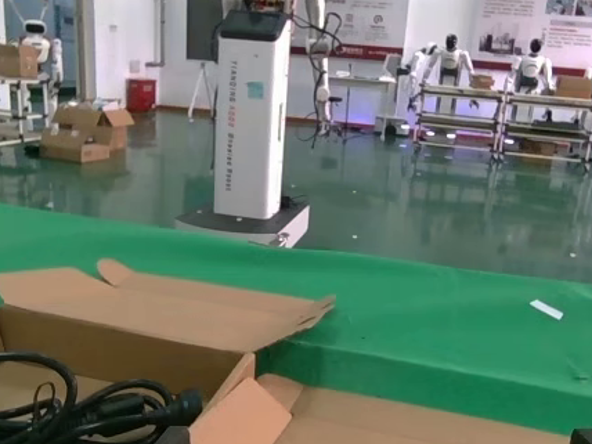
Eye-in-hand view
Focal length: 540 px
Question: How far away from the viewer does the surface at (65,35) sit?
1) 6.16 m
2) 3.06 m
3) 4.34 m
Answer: 1)

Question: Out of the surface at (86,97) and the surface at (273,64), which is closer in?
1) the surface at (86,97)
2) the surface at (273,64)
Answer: 2)

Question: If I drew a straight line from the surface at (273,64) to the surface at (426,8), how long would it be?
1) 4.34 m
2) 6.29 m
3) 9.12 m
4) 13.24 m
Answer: 1)

